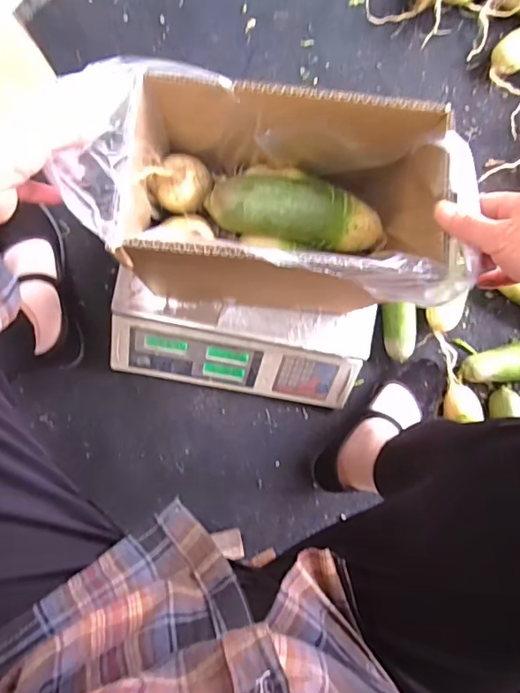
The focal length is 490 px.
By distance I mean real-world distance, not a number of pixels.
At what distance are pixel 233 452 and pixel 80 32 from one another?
679 millimetres

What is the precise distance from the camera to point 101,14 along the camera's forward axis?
72.7 centimetres

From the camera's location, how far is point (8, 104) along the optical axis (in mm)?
312

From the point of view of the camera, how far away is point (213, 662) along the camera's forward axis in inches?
10.82

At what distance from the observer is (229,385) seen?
0.72 metres

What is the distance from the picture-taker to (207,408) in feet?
2.37

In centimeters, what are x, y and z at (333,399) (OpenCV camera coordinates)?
(10.4, 7.4, 71.6)

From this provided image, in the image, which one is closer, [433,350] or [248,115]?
[248,115]

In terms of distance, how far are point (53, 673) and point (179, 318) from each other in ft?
1.25

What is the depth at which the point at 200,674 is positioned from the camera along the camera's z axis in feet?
0.89

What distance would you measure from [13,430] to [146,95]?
276 mm

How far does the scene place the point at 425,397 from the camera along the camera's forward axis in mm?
719

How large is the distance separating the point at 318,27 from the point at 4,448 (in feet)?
2.47

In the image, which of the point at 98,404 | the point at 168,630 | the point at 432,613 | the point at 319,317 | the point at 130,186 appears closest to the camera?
the point at 168,630

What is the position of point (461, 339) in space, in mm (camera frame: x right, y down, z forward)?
(307, -13, 761)

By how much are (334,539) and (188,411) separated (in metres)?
0.31

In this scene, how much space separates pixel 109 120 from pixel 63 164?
51mm

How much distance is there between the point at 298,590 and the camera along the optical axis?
0.36m

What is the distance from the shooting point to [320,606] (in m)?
0.37

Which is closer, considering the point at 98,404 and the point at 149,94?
the point at 149,94

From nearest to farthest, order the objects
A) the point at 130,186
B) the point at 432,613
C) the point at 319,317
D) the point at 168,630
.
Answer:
1. the point at 168,630
2. the point at 130,186
3. the point at 432,613
4. the point at 319,317

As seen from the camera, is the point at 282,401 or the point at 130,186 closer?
the point at 130,186

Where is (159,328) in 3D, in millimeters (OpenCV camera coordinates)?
(-132, -25, 644)
